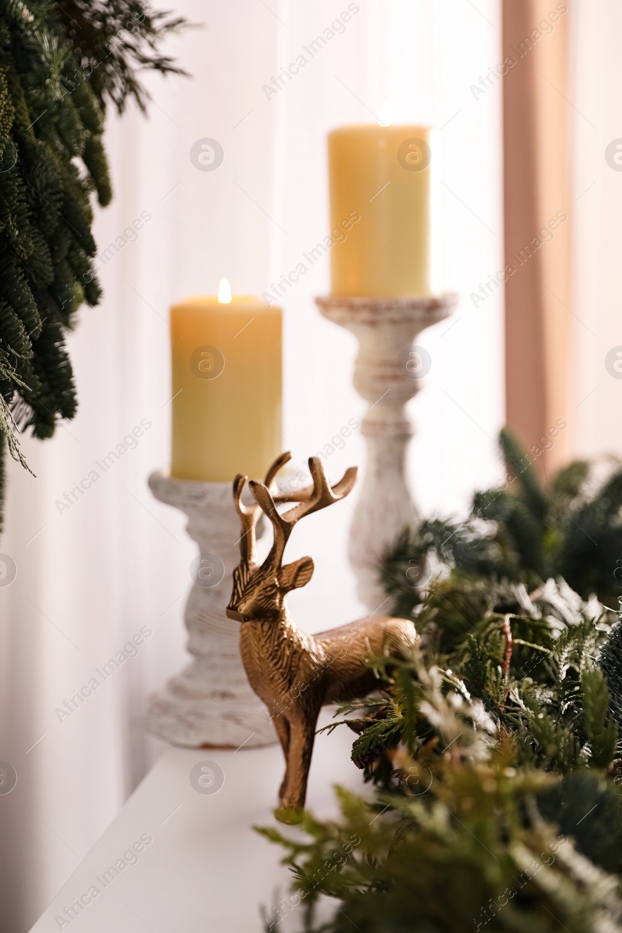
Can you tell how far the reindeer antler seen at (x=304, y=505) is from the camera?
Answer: The depth of the reindeer antler seen at (x=304, y=505) is 27.5 inches.
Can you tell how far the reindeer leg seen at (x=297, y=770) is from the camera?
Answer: The depth of the reindeer leg seen at (x=297, y=770) is 27.4 inches.
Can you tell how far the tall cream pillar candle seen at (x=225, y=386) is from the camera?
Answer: The depth of the tall cream pillar candle seen at (x=225, y=386) is 31.1 inches.
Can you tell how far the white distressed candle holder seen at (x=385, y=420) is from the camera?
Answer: The depth of the white distressed candle holder seen at (x=385, y=420) is 34.3 inches.
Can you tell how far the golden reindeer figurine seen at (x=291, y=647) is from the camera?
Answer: The depth of the golden reindeer figurine seen at (x=291, y=647) is 26.8 inches.
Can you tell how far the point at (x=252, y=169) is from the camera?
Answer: The depth of the point at (x=252, y=169) is 43.9 inches.
